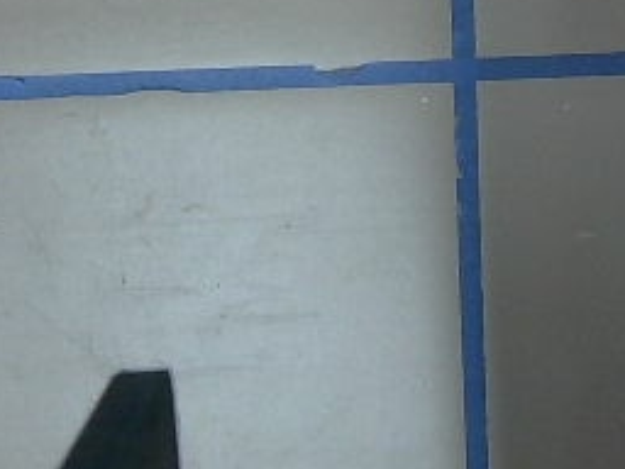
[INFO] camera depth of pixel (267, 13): 19 in
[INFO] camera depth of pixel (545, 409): 20 in
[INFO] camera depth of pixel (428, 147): 19 in
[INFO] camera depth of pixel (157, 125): 19 in
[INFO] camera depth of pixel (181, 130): 19 in
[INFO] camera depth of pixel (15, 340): 21 in
